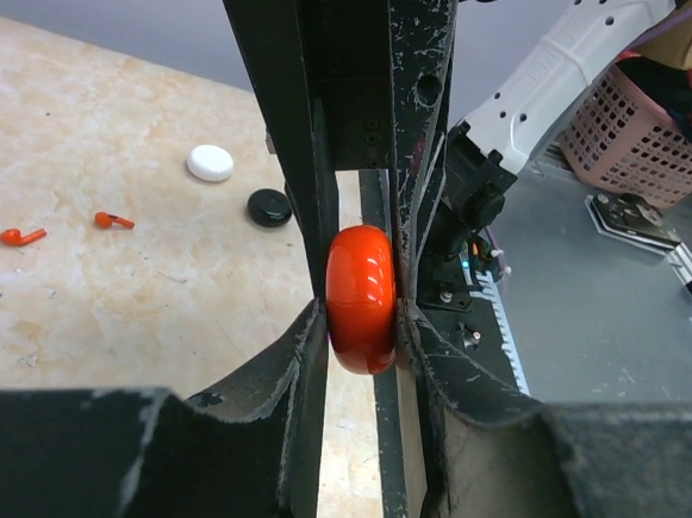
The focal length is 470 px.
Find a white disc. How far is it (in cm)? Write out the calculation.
Location: (210, 162)
Edge pixels: (186, 163), (234, 163)
Span in pixels = 234 - 186 = 48 px
Physical span ≈ 5.0 cm
Distance = focal length × physical span / span in pixels = 470 × 5.0 / 48 = 49.0 cm
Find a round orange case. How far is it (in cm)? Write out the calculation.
Location: (361, 286)
Edge pixels: (360, 225), (360, 373)
Span in pixels = 373 - 225 = 148 px
Physical span ≈ 4.6 cm
Distance = focal length × physical span / span in pixels = 470 × 4.6 / 148 = 14.6 cm
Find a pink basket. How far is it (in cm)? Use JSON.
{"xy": [640, 131], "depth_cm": 75.1}
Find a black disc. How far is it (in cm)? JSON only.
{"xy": [269, 207], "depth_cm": 49.2}
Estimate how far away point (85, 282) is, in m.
0.380
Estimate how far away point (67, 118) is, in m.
0.497
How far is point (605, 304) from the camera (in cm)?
62.0
